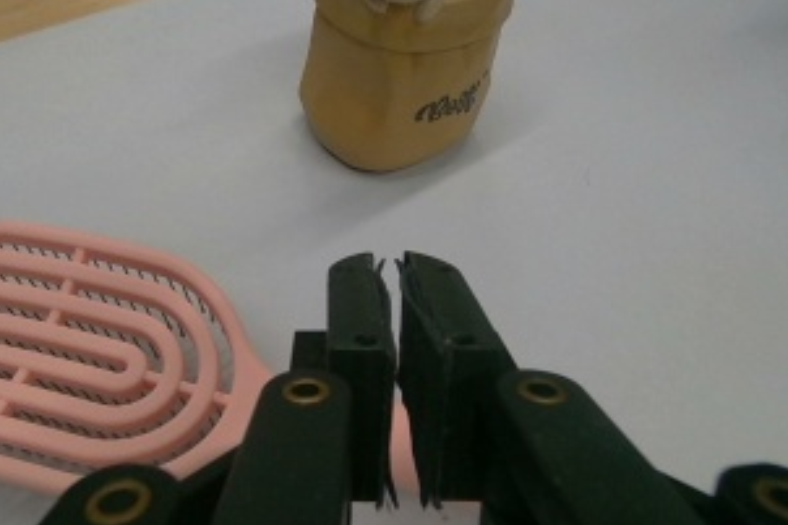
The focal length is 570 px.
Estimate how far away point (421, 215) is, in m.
0.242
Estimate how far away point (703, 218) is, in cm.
25.0
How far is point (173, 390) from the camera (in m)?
0.156
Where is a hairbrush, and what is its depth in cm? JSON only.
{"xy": [37, 356], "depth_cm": 15.5}
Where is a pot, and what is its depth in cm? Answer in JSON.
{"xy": [408, 69], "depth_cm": 21.3}
